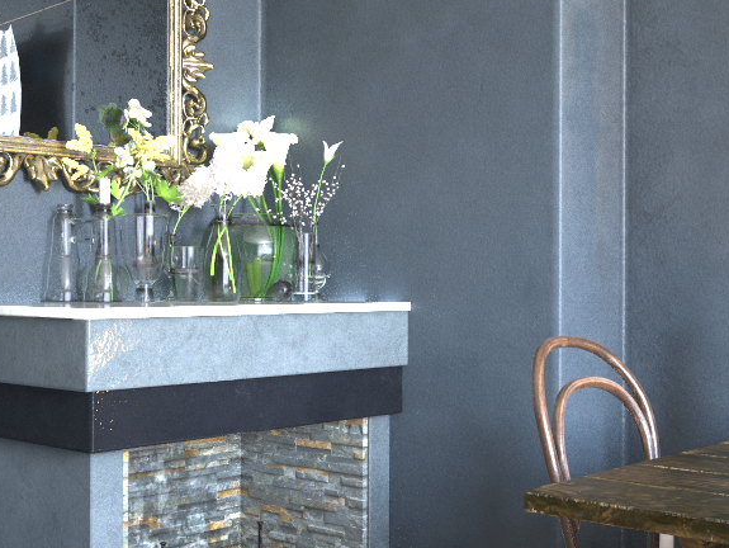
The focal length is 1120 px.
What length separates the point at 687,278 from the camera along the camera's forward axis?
2.80m

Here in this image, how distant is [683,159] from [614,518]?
151 centimetres

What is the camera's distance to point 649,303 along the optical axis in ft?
9.44

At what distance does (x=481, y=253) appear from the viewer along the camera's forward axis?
9.45 feet

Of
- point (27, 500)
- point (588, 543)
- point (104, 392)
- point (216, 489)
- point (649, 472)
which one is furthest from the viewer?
point (216, 489)

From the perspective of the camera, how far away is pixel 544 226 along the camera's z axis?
108 inches

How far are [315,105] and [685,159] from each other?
3.61 feet

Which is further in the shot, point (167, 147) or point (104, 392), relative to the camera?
point (167, 147)

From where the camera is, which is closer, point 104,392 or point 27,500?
point 104,392

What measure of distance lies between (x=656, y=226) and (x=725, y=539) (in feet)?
5.11

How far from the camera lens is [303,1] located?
335cm

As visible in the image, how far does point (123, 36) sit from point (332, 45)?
0.58 m

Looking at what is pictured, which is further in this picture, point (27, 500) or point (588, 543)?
point (588, 543)

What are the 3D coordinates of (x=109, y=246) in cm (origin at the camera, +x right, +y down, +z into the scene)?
(-63, -7, 286)

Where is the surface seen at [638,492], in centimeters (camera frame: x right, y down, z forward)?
(40, 32, 160)

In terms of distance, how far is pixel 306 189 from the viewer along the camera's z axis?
3.34 m

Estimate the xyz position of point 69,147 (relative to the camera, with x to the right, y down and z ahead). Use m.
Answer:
(-0.73, -0.32, 2.87)

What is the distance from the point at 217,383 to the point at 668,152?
1271mm

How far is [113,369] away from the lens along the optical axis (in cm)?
239

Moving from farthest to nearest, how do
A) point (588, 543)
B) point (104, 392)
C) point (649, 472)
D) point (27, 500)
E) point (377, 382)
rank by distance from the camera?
1. point (377, 382)
2. point (588, 543)
3. point (27, 500)
4. point (104, 392)
5. point (649, 472)

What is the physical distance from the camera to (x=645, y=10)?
2889 mm

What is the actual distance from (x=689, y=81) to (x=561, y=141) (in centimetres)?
39

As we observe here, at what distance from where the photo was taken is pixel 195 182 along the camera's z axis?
3.15 m
